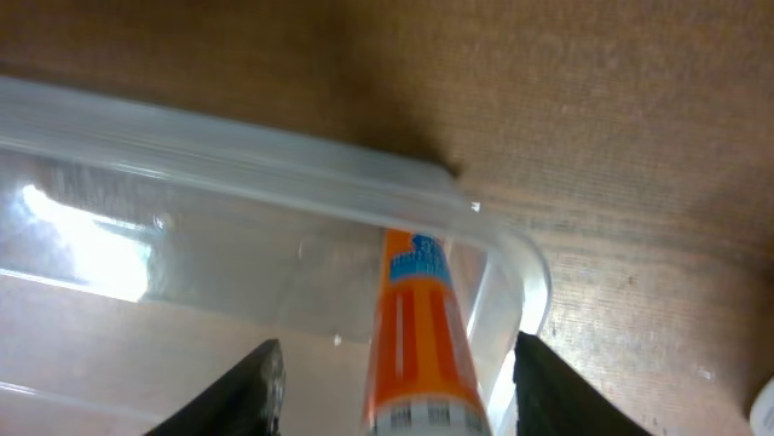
Operator: How big is the sideways gap from the hand to the container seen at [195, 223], and which way, in inches?
Robot: Left 4.0 inches
Operator: What advance is still needed to bring the fingertips level with the container, in inches?
Robot: 4.6 inches
